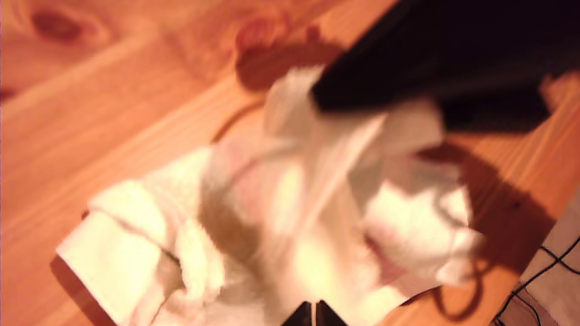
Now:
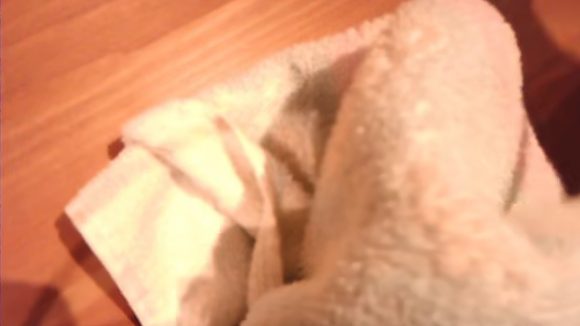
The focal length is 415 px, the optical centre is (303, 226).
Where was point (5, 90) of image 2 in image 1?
out of view
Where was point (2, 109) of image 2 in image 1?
out of view
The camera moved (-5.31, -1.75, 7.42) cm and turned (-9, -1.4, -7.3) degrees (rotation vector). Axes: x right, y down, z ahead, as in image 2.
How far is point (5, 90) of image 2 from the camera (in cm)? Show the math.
In image 1: out of view, so can't triangulate
Depth by eye: about 11.3 cm
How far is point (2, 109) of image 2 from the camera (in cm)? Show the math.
In image 1: out of view, so can't triangulate
Depth by eye: about 11.2 cm
